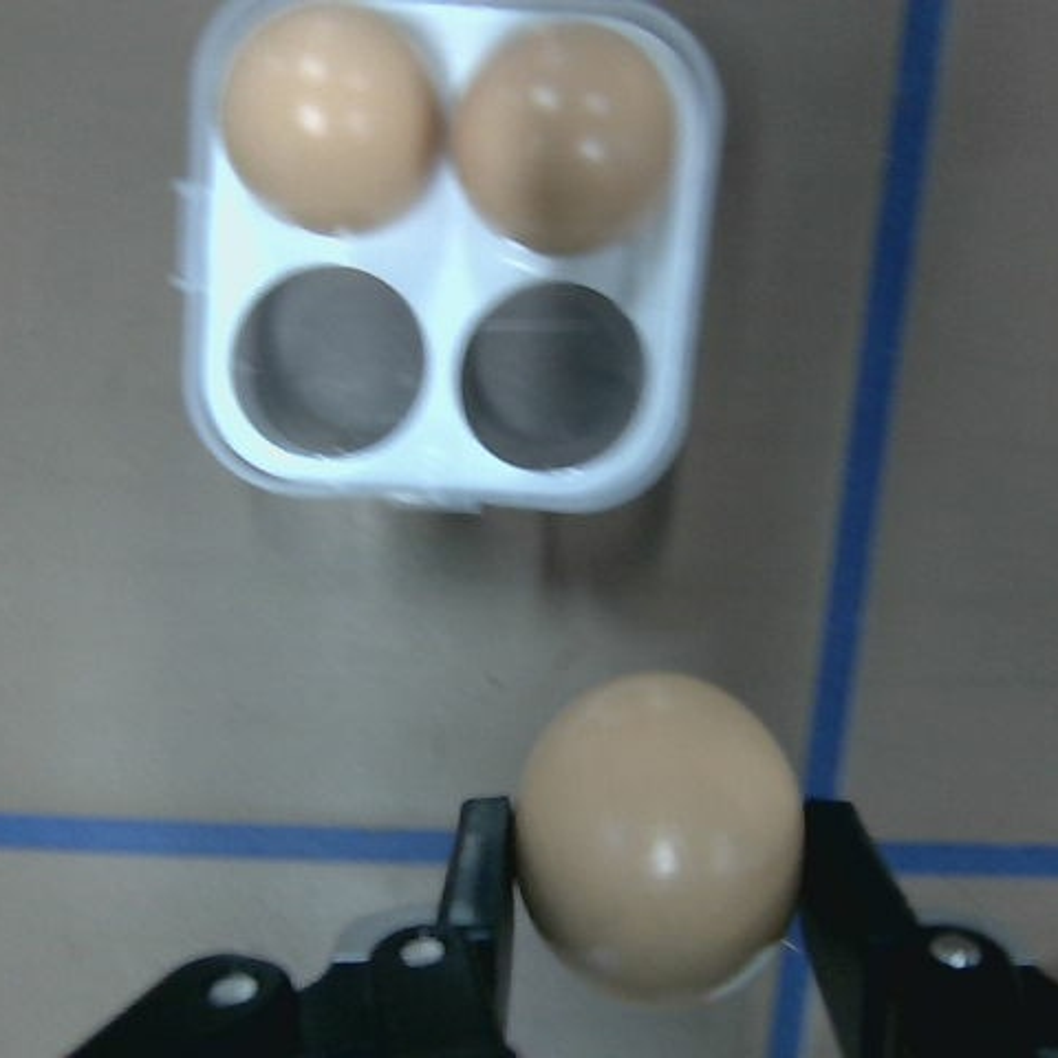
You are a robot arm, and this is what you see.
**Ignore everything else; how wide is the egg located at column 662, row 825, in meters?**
Maybe 0.040 m.

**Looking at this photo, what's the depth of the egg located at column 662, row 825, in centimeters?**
It's 13.3 cm away.

